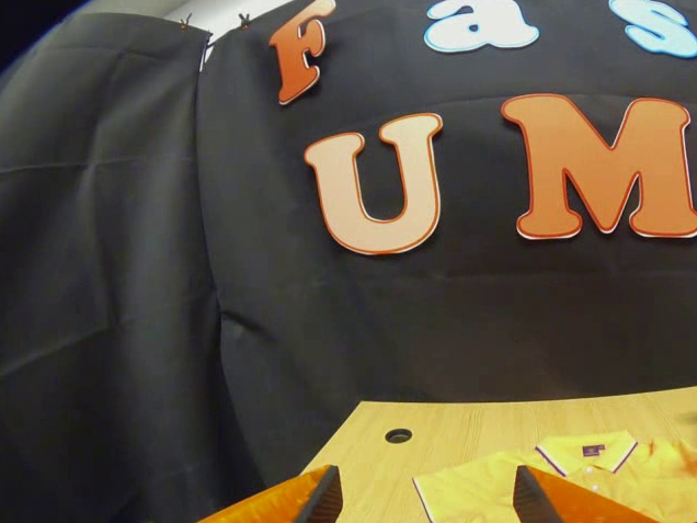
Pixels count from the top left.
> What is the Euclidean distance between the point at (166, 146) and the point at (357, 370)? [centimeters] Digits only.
82.8
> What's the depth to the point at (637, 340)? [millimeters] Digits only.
523
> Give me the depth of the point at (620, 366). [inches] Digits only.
21.4
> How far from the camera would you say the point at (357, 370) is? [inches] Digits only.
32.5
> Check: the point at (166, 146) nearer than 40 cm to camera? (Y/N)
N
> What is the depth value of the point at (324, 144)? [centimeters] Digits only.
77.9
